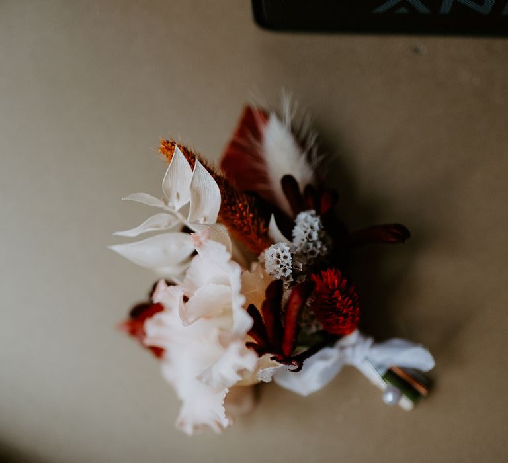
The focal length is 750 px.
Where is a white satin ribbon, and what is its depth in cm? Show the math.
Pixel: (355, 358)
Edge pixels: (273, 378), (425, 348)
Size in pixels = sqrt((425 - 273)^2 + (378 - 348)^2) = 155 px
Physical size: about 4.8 cm
Distance = focal length * physical size / size in pixels = 750 * 4.8 / 155 = 23.2 cm
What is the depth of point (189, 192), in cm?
20.0
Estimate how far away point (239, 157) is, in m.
0.247
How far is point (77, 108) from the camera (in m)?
0.270
